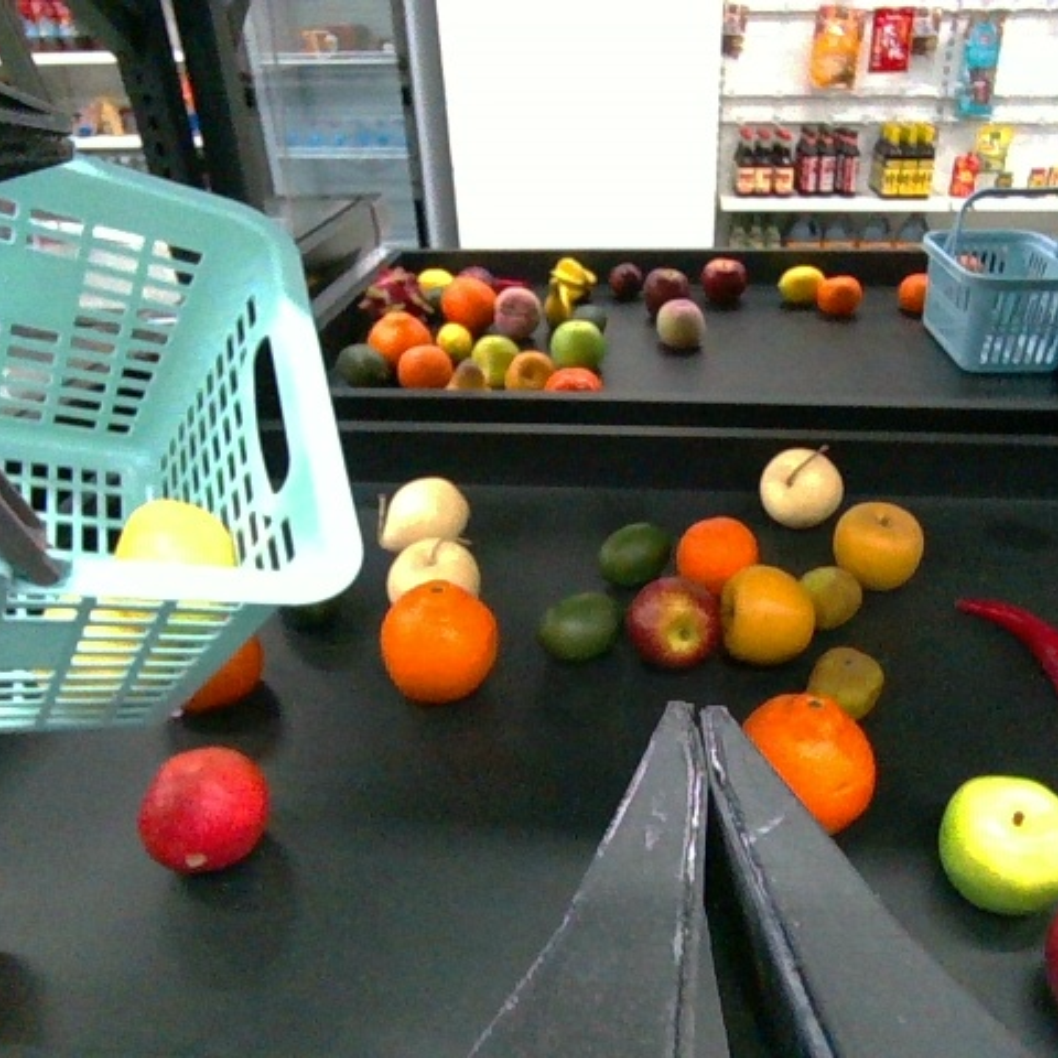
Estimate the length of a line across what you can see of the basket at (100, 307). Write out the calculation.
True span: about 29.8 cm
Edge pixels: (136, 173), (136, 724)
Span in the image = 724 - 173 = 551 px
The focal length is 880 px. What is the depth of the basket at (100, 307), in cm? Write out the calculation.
Depth = focal length * true span / span in the image = 880 * 29.8 / 551 = 47.6 cm
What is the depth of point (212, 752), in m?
0.588
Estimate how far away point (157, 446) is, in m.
0.582
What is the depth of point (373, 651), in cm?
78.4
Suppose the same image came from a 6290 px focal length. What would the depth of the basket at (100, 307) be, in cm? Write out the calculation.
Depth = focal length * true span / span in the image = 6290 * 29.8 / 551 = 340.2 cm
